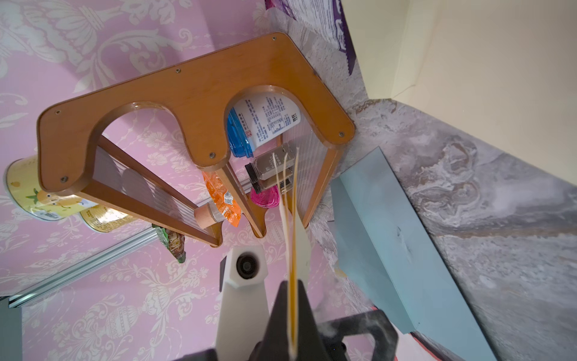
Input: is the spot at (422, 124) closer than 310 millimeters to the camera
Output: yes
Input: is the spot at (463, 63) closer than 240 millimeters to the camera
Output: yes
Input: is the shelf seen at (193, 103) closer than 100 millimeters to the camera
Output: no
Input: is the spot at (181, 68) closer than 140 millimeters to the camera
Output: no
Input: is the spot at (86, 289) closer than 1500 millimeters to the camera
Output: yes
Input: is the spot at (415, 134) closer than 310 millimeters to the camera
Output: yes
